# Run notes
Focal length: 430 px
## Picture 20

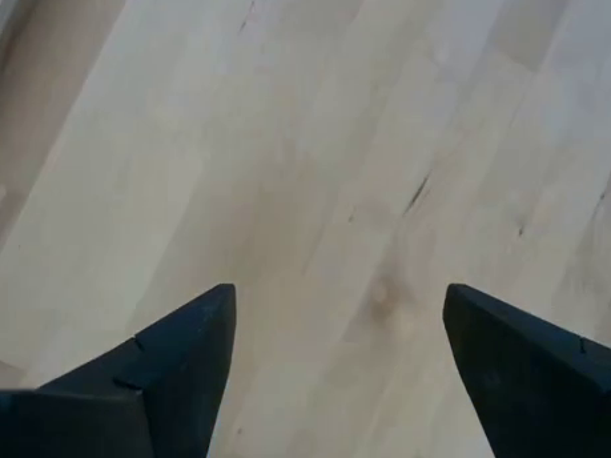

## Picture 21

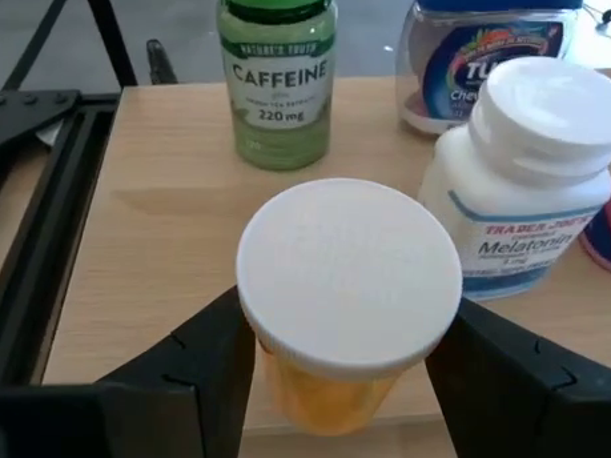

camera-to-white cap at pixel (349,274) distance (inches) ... 3.3
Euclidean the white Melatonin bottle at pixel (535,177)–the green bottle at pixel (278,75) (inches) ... 3.8
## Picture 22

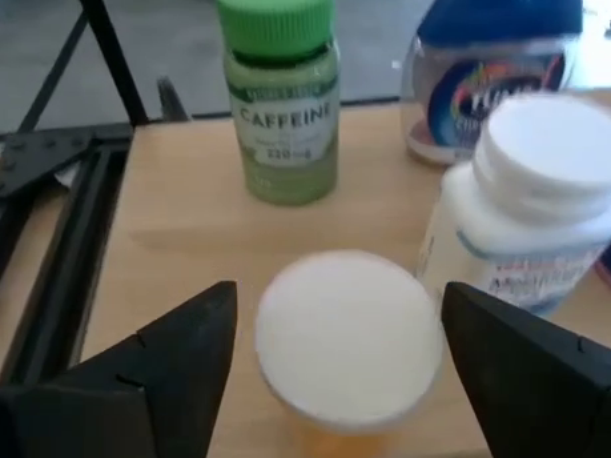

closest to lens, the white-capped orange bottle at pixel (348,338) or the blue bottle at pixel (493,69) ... white-capped orange bottle
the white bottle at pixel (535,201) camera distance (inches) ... 4.5
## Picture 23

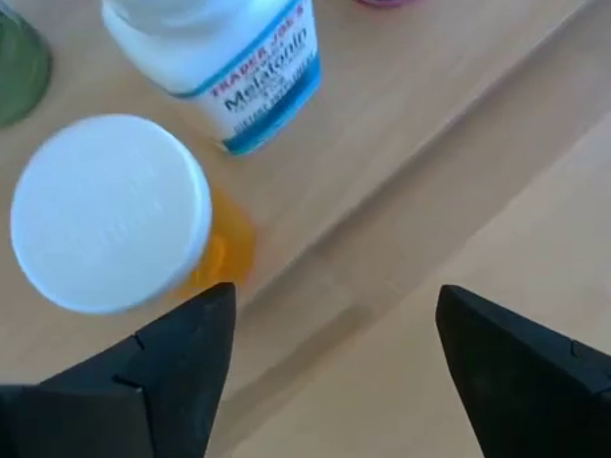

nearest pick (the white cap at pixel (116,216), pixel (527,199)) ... white cap at pixel (116,216)
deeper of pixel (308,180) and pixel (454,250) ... pixel (454,250)
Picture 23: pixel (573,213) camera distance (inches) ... 7.4
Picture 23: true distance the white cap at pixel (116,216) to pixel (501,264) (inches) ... 6.3
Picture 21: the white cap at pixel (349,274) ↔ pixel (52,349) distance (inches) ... 5.1
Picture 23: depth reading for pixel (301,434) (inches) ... 7.4
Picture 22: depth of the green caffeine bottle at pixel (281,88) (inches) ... 6.3
